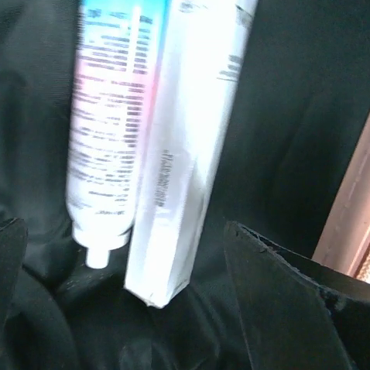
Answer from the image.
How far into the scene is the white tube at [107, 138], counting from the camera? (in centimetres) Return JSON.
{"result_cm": 16.0}
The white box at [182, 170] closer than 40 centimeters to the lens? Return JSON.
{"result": true}
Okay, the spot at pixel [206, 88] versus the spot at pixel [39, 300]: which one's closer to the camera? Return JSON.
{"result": "spot at pixel [206, 88]"}
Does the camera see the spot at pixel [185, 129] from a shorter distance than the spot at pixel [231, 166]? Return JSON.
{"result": true}
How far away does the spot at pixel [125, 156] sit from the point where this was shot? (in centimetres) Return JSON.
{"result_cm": 16.2}
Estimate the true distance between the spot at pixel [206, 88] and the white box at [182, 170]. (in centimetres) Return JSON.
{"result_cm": 4.0}
